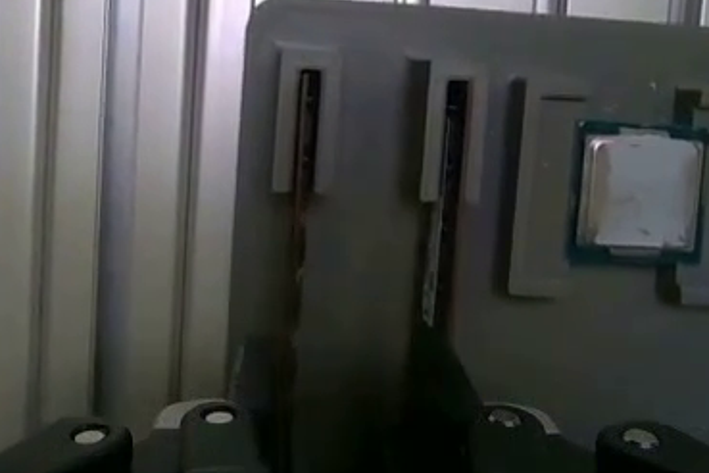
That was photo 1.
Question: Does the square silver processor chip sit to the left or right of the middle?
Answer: Right

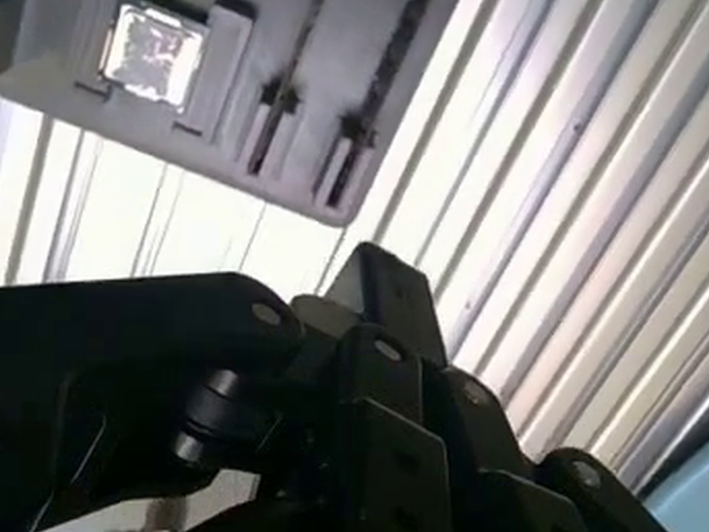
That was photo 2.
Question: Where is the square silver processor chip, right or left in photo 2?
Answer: Left

